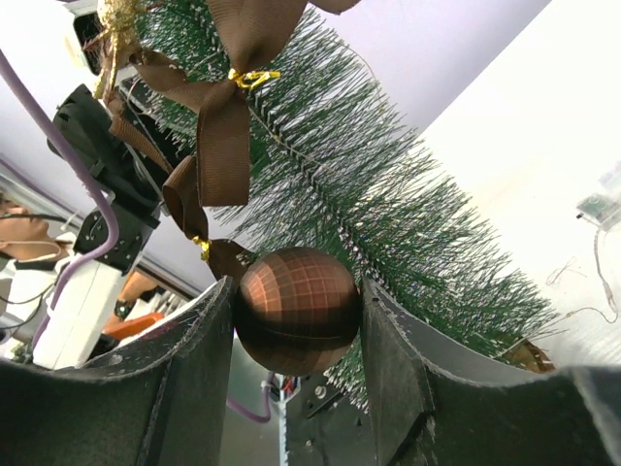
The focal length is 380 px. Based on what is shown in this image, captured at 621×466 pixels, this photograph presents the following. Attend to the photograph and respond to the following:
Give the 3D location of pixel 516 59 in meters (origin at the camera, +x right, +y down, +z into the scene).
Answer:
(0.290, -0.248, 0.529)

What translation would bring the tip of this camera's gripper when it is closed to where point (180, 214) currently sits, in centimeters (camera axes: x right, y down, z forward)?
(-5.7, -3.1, 2.9)

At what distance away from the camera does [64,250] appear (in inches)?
55.54

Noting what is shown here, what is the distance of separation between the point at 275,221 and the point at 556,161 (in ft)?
1.013

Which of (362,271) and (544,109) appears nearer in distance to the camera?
(362,271)

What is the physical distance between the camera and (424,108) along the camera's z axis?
2.211ft

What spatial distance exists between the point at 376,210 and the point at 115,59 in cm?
13.9

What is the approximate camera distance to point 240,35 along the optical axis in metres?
0.128

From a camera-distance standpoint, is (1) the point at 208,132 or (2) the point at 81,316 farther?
(2) the point at 81,316

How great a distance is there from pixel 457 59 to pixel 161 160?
0.571 metres

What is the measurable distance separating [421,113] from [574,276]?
18.35 inches

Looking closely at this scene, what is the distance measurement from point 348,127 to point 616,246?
0.227 m

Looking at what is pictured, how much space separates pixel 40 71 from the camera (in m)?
0.594

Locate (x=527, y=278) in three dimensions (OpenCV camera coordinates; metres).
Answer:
(0.182, 0.035, 0.316)

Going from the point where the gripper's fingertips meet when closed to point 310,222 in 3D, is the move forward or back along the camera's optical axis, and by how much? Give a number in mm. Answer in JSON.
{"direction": "forward", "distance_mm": 57}

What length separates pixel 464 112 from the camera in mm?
557

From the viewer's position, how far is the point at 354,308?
133 mm

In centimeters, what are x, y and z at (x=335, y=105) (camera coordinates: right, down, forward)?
(1.2, -6.5, 18.9)

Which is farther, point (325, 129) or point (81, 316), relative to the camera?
point (81, 316)

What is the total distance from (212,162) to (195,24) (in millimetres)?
84

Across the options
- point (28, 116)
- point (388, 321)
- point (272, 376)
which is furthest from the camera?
point (28, 116)

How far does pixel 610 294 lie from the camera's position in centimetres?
25.7

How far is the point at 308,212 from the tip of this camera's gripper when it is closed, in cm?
6.5

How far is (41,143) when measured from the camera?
643 millimetres

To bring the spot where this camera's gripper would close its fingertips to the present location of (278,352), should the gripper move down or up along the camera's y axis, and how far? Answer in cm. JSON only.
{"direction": "down", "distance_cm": 1.8}

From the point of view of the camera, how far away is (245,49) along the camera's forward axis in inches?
5.09

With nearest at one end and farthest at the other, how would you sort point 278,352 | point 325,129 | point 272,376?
point 278,352 → point 325,129 → point 272,376
